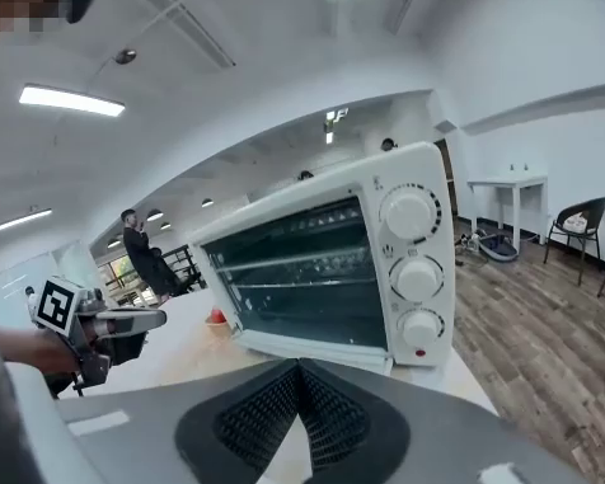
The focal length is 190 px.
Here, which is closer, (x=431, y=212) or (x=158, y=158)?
(x=431, y=212)

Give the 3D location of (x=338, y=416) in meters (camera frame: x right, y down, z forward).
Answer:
(0.016, 0.075, 0.062)

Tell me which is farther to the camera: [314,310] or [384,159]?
[314,310]

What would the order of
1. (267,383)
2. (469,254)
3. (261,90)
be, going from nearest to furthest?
(267,383) → (469,254) → (261,90)

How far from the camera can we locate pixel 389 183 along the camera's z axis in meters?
0.16

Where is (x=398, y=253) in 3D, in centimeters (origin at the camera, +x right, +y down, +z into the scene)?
(9.2, 1.0, 17.2)

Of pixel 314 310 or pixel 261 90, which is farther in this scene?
pixel 261 90

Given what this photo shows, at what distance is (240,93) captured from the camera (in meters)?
2.47

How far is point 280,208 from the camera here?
224 millimetres

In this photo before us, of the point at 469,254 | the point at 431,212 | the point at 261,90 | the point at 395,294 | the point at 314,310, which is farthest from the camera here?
the point at 261,90

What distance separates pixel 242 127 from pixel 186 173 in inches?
50.74

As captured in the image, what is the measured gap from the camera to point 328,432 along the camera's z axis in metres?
0.06

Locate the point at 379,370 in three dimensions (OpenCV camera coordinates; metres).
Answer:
(0.105, 0.171, 0.213)

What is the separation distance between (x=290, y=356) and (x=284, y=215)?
23.9cm

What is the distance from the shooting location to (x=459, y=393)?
0.15 m

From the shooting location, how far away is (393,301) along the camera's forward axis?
190 mm

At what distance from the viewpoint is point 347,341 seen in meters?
0.27

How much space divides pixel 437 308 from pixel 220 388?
20.6 cm

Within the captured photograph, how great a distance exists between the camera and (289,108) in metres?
2.51

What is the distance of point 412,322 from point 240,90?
11.320 ft

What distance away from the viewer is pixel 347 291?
249 mm

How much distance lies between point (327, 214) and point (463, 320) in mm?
1464

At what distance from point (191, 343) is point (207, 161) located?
324.5 centimetres
